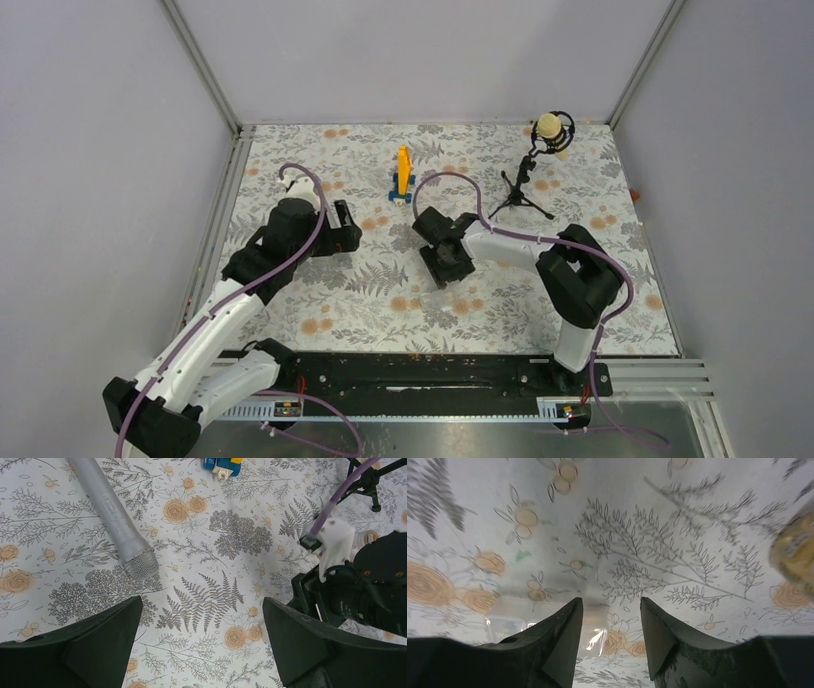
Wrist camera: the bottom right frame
1. What's the straight distance from the spot at pixel column 606, row 542 over to the spot at pixel column 643, row 515, in cm?
2.9 centimetres.
2. Is the separation between the colourless jar at column 596, row 636 and the camera under 7.7 centimetres? Reply YES or NO.
NO.
3. How far does the spot at pixel column 629, row 486 lie from the point of view of this shot, in cm?
11.4 centimetres.
4. From this vantage point, how far off is the amber-tan jar at column 797, row 551, in cm?
12.2 centimetres.
5. Estimate the distance from the camera to the spot at pixel column 690, row 496. [cm]
11.8 centimetres.
6. So how far is the amber-tan jar at column 797, row 551 from the spot at pixel column 628, row 496, in cm?
10.5 centimetres.
7. Now find how far the colourless jar at column 596, row 636 is from the spot at pixel column 668, row 490. [cm]
12.6 centimetres.
8. From the camera, how far is the spot at pixel column 668, row 490, in cm?
11.6 centimetres.
